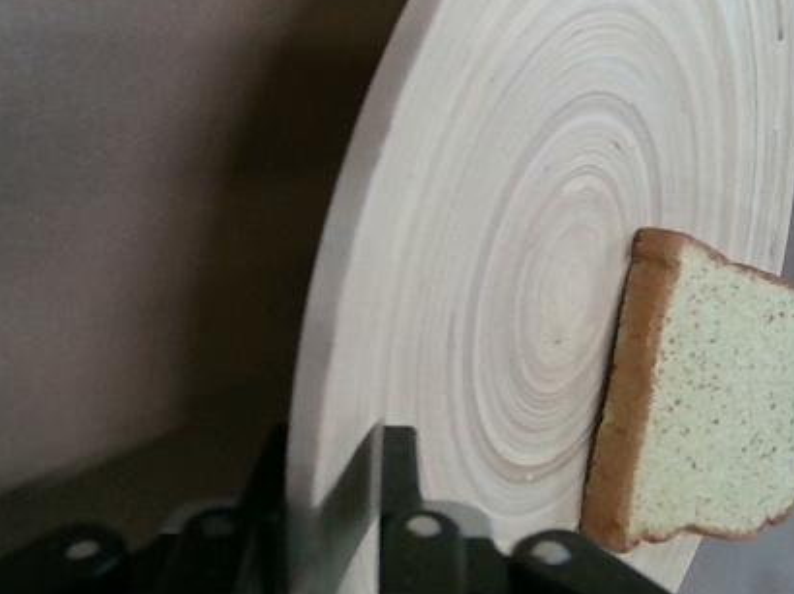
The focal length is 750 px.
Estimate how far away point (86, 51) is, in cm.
13.2
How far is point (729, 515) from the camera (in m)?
0.298
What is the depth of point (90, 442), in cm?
14.3
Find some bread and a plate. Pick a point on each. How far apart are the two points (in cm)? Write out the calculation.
Bread: pixel (715, 391), depth ≈ 28.7 cm
Plate: pixel (580, 142), depth ≈ 23.1 cm
Gap in the image plane ≈ 11.4 cm
Depth gap = 28.7 - 23.1 = 5.6 cm
Distance = √(gap in the image plane² + depth gap²) = √(11.4² + 5.6²) = 12.7 cm
